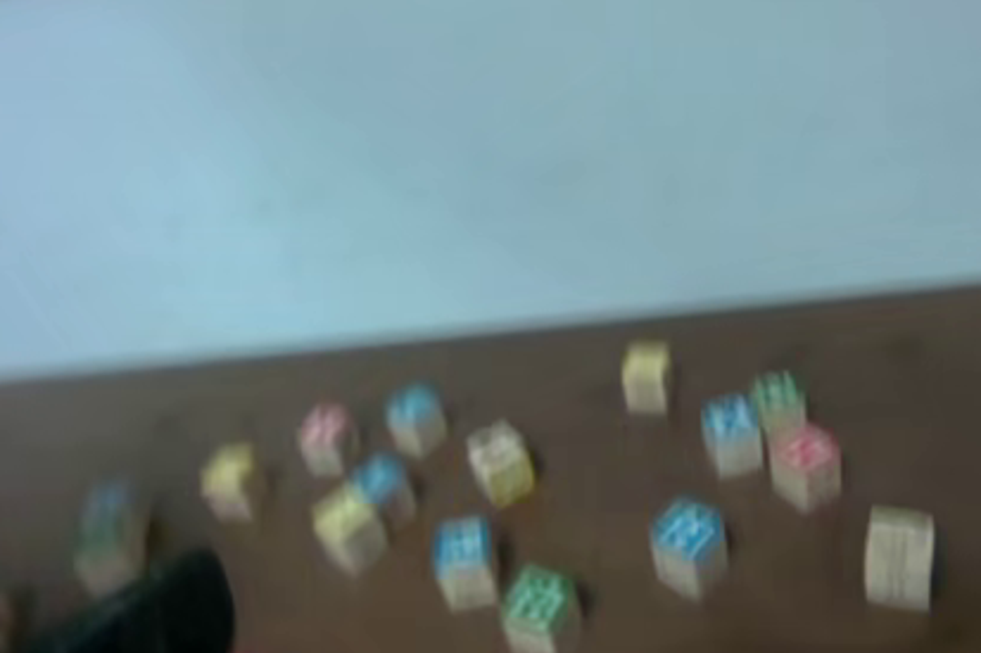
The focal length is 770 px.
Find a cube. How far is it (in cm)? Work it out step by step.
Pixel: (540, 618)
Edges: (503, 604), (579, 632)
Span in the image = √((579 − 503)² + (632 − 604)²) = 81 px
Physical span ≈ 4.2 cm
Depth = focal length × physical span / span in the image = 770 × 4.2 / 81 = 39.9 cm
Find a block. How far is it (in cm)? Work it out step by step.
Pixel: (899, 547)
Edges: (865, 555), (931, 561)
Span in the image = √((931 − 865)² + (561 − 555)²) = 66 px
Physical span ≈ 3.1 cm
Depth = focal length × physical span / span in the image = 770 × 3.1 / 66 = 36.2 cm
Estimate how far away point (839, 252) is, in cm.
61.2
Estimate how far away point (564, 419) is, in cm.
56.6
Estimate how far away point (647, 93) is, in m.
0.563
